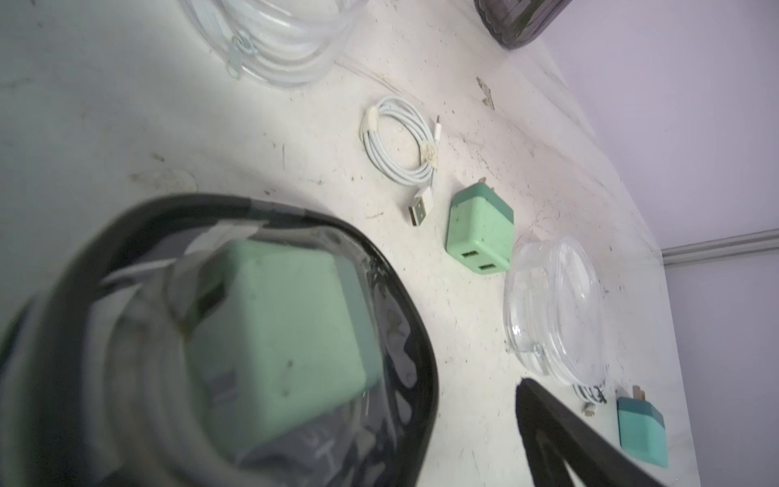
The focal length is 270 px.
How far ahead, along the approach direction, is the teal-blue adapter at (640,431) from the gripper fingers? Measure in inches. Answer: About 3.7 inches
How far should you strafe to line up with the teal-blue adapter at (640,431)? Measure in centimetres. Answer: 24.7 centimetres right
